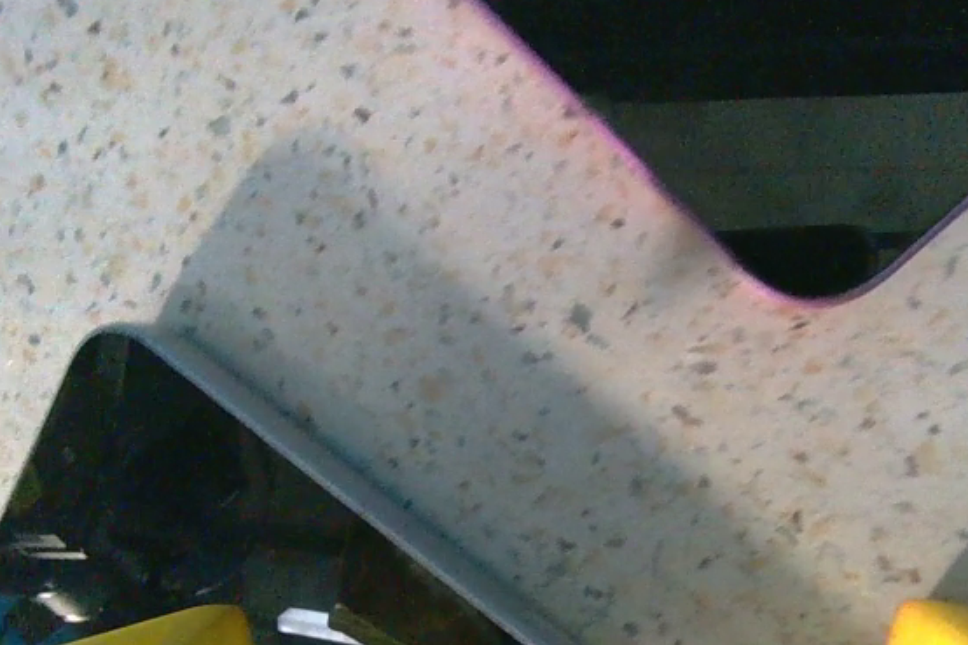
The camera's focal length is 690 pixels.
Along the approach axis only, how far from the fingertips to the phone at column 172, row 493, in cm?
That'd be 2.9 centimetres.
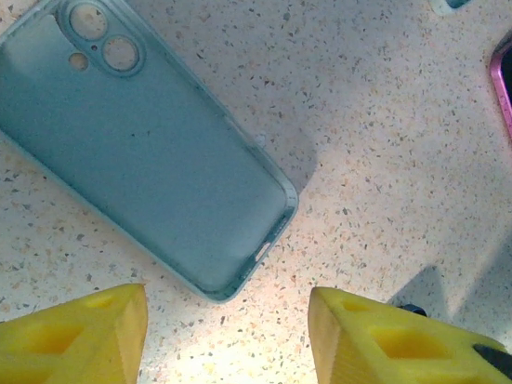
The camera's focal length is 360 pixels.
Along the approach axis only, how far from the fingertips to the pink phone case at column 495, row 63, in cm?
That'd be 21.6 centimetres.
